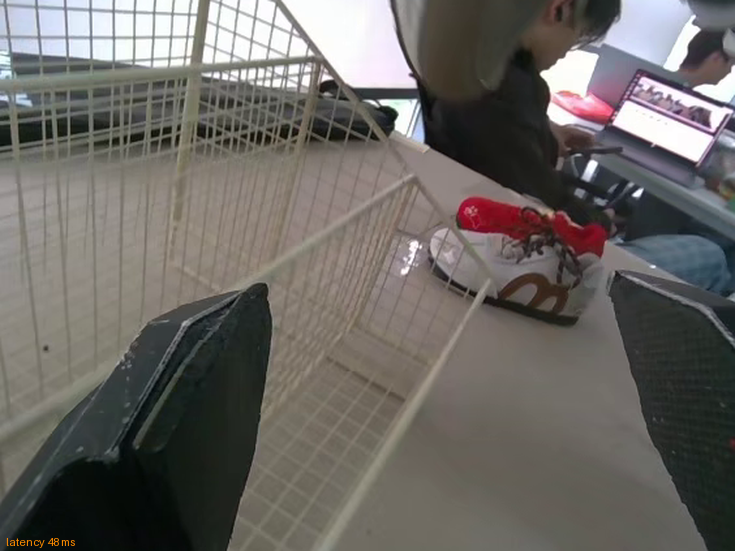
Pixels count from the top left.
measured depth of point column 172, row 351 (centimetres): 6.9
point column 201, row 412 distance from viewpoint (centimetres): 6.6
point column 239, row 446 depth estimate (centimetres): 8.1
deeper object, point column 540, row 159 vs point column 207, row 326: point column 540, row 159
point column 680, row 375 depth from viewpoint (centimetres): 7.7
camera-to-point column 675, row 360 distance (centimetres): 7.8
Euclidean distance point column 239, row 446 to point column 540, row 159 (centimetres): 91.6
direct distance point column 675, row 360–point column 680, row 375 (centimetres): 0.3
